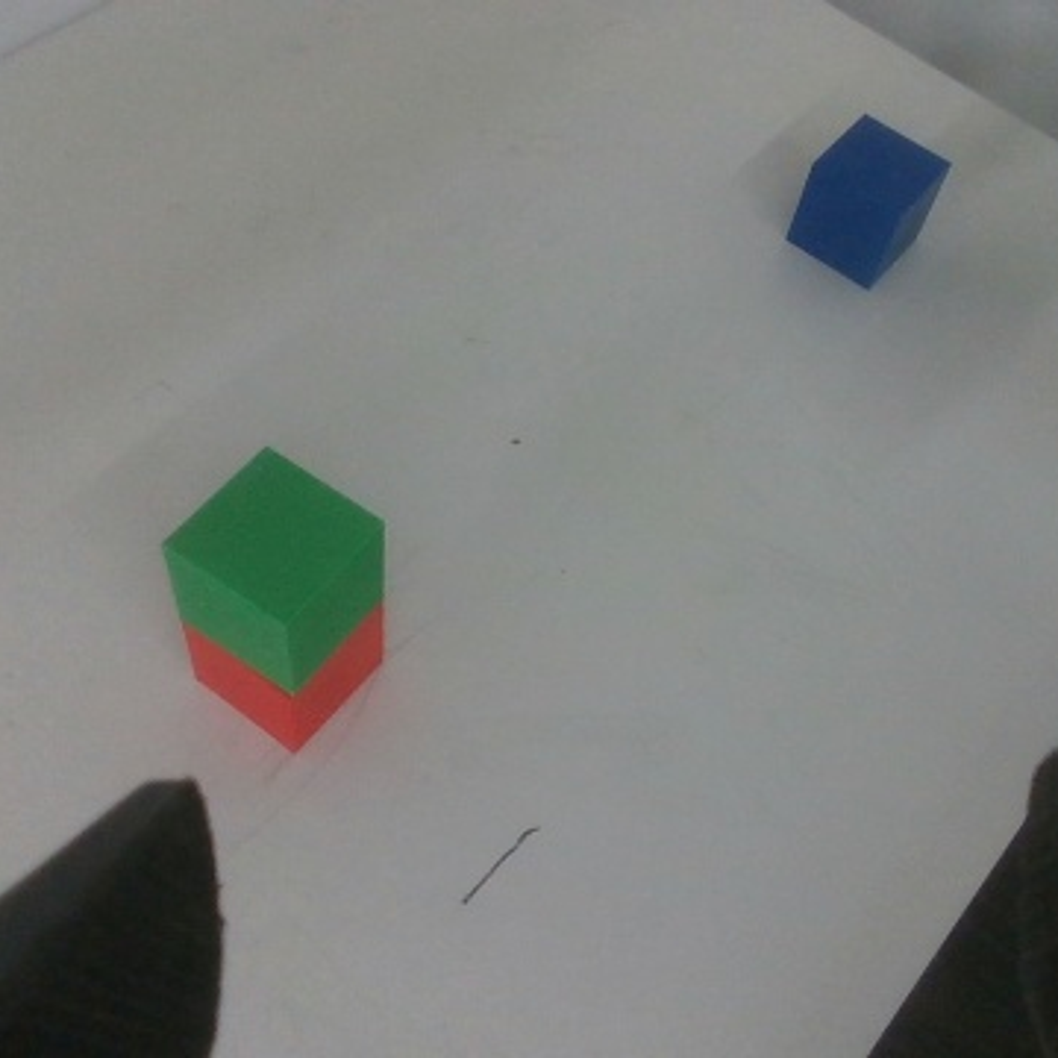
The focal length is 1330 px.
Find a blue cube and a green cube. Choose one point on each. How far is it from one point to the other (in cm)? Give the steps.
Blue cube: at (874, 177), depth: about 63.4 cm
Green cube: at (274, 553), depth: about 42.2 cm
Gap in the image plane: about 29.3 cm
Depth gap = 63.4 - 42.2 = 21.2 cm
Straight-line distance = sqrt(gap in the image plane^2 + depth gap^2) = sqrt(29.3^2 + 21.2^2) = 36.2 cm
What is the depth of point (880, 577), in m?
0.57
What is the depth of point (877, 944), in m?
0.48
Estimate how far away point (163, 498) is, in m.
0.57
